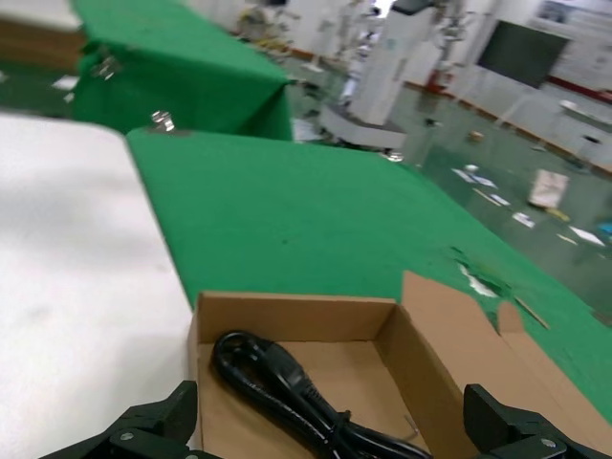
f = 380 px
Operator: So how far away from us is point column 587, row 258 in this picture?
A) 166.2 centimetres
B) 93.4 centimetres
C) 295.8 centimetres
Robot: C
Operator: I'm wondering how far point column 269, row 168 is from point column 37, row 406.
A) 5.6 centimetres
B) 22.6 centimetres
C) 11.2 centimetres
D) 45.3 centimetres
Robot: D
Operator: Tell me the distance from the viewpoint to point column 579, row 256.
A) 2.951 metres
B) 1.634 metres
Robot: A
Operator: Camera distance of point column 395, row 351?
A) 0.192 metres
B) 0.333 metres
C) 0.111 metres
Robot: B
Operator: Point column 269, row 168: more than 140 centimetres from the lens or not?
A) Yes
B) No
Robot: B
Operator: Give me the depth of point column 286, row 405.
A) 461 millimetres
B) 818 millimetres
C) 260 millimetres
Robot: C
